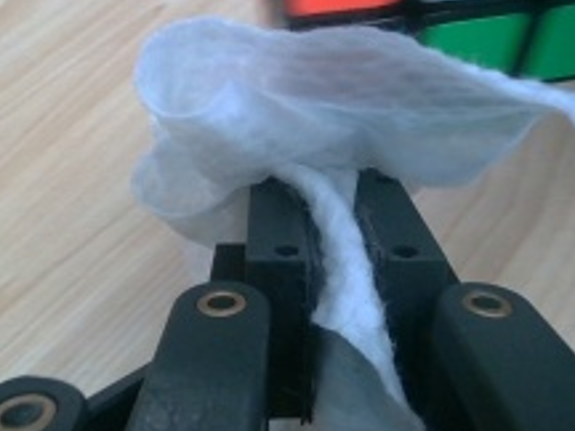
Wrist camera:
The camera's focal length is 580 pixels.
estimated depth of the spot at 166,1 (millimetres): 249
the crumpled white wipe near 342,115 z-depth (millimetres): 93
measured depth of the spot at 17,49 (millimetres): 239
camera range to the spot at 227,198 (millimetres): 105
